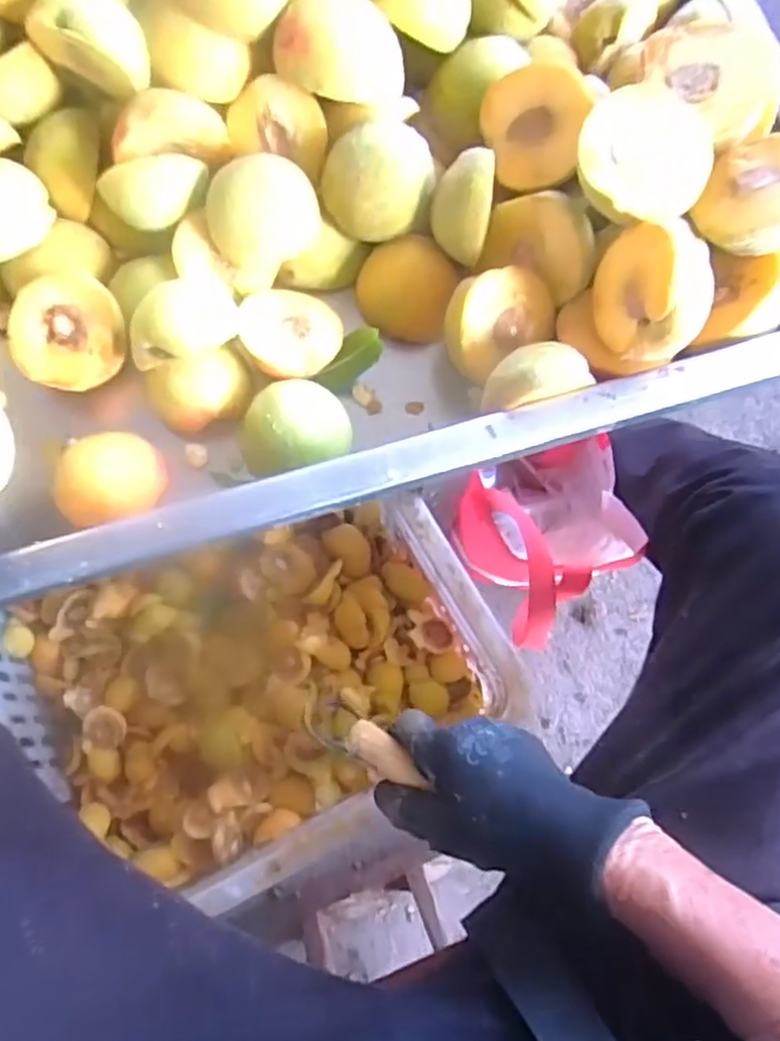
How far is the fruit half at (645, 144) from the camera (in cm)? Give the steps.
Edges: (650, 82), (651, 223)
Physical size ≈ 7.1 cm
Size in pixels = √((651 − 650)² + (223 − 82)²) = 141 px
Focal length ≈ 710 px
Distance = focal length × physical size / size in pixels = 710 × 7.1 / 141 = 35.8 cm
